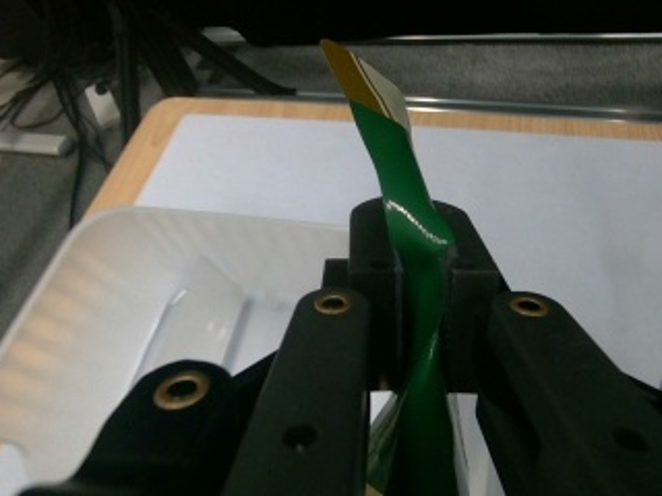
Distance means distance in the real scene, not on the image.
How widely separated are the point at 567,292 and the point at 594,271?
2.6cm

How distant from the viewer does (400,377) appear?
8.8 cm

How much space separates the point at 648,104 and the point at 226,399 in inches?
61.63

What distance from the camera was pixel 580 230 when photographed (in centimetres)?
30.8

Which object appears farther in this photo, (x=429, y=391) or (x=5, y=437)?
(x=5, y=437)

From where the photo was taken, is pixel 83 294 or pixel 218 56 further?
pixel 218 56

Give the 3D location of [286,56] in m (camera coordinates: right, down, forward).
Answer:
(-0.156, -0.687, 1.632)

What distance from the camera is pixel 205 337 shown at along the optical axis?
0.951 ft

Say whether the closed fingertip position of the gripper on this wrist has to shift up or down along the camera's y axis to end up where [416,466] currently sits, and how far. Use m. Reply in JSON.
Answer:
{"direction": "down", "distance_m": 0.040}

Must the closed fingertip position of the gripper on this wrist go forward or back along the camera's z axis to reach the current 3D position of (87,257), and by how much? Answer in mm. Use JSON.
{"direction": "forward", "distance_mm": 162}

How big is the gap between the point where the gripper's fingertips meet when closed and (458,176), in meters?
0.263

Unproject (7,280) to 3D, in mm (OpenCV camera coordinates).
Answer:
(-877, 87, 1308)

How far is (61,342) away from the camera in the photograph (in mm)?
261

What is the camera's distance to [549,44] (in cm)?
142.8

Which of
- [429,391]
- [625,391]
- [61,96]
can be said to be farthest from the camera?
[61,96]

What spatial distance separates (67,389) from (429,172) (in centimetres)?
28.4

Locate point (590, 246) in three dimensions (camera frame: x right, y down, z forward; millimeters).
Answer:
(183, -1, 300)

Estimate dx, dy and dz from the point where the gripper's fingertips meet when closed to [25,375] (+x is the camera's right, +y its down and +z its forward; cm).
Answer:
(-17.6, 6.3, 13.4)

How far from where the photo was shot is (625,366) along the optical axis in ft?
0.836

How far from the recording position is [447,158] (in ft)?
1.199

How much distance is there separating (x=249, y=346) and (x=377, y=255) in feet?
0.783

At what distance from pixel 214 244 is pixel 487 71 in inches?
55.35

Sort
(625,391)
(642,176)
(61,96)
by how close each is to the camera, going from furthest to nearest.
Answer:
(61,96), (642,176), (625,391)

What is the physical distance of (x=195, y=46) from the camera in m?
1.392

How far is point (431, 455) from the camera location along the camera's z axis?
0.276 feet

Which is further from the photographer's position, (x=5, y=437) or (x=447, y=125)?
(x=447, y=125)

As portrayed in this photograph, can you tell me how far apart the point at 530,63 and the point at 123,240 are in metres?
1.489
